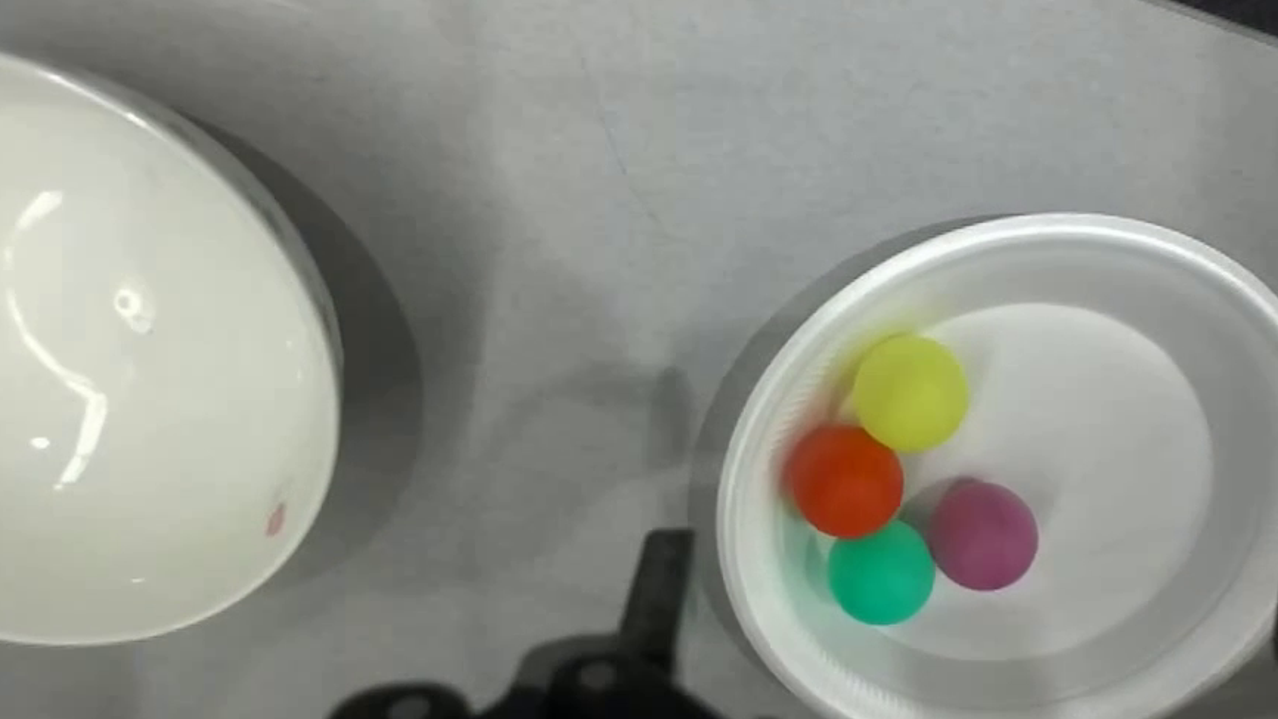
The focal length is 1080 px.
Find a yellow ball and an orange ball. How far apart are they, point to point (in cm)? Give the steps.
Yellow ball: at (909, 393), depth ≈ 37.1 cm
Orange ball: at (847, 483), depth ≈ 37.2 cm
Difference across the image ≈ 3.7 cm
Depth difference = 37.2 − 37.1 = 0.1 cm
Straight-line distance = √(difference across the image² + depth difference²) = √(3.7² + 0.1²) = 3.7 cm
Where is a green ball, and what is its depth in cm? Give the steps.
Location: (880, 575)
Edges: (832, 596), (930, 559)
Size in the image = √((930 − 832)² + (596 − 559)²) = 105 px
Actual size ≈ 3.8 cm
Depth = focal length × actual size ÷ size in the image = 1080 × 3.8 ÷ 105 = 39.1 cm
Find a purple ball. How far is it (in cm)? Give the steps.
Location: (986, 535)
Edges: (931, 514), (1033, 558)
Size in the image = √((1033 − 931)² + (558 − 514)²) = 111 px
Actual size ≈ 3.9 cm
Depth = focal length × actual size ÷ size in the image = 1080 × 3.9 ÷ 111 = 37.9 cm
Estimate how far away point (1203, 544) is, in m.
0.426
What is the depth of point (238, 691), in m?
0.436
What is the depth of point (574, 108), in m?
0.348
